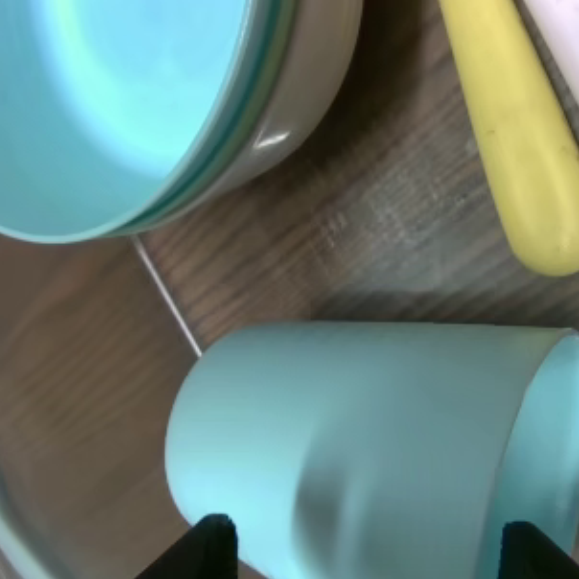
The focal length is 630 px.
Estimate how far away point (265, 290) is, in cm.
19.3
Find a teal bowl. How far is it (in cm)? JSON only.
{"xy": [62, 85], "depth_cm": 18.0}
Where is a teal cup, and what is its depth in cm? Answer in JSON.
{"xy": [374, 438], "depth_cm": 11.7}
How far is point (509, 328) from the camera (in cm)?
13.0
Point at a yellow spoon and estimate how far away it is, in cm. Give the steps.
Pixel: (539, 185)
Opposite edges: (476, 134), (558, 107)
Size in pixels = sqrt((558 - 476)^2 + (134 - 107)^2) = 86 px
True size: about 1.9 cm
Distance = focal length * true size / size in pixels = 630 * 1.9 / 86 = 13.9 cm
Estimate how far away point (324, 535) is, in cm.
11.8
